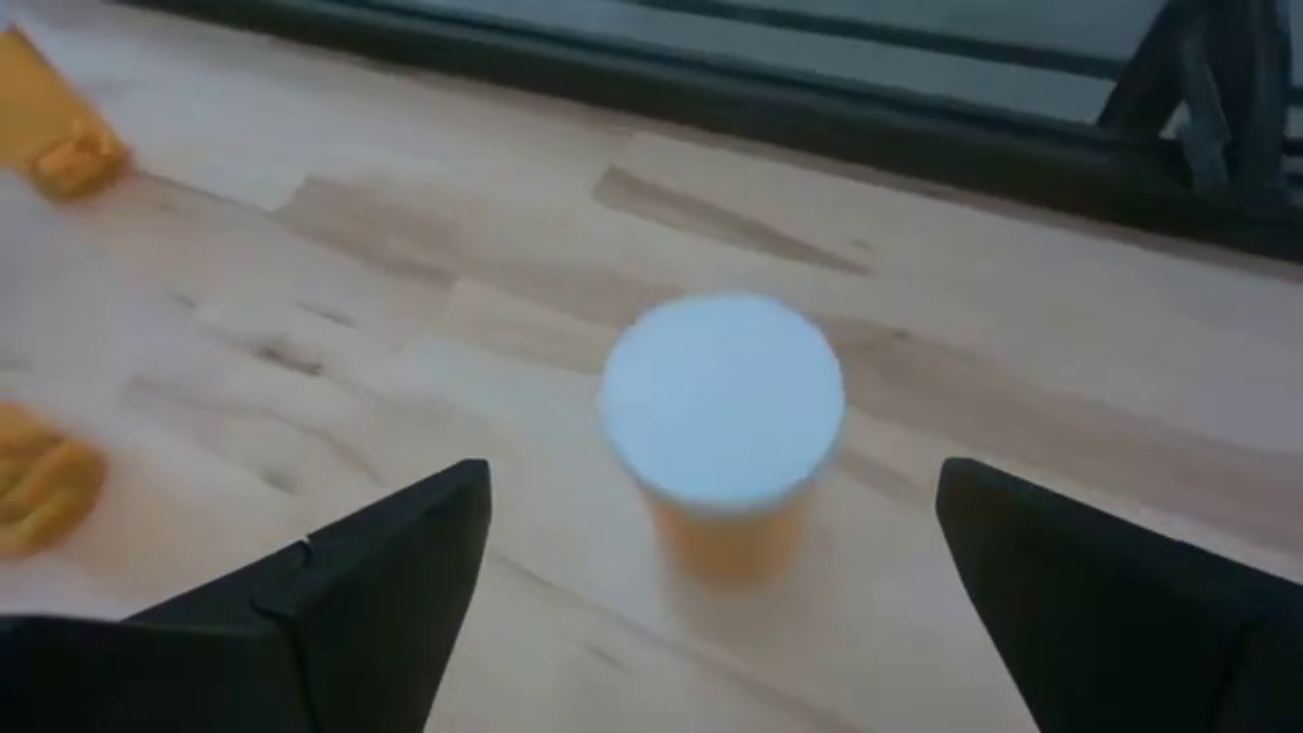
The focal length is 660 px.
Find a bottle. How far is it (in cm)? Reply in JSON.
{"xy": [62, 145], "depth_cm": 26.3}
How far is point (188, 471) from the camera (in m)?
0.201
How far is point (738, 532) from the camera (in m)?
0.132
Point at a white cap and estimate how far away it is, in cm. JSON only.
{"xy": [721, 379], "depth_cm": 12.2}
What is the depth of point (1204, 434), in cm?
17.3
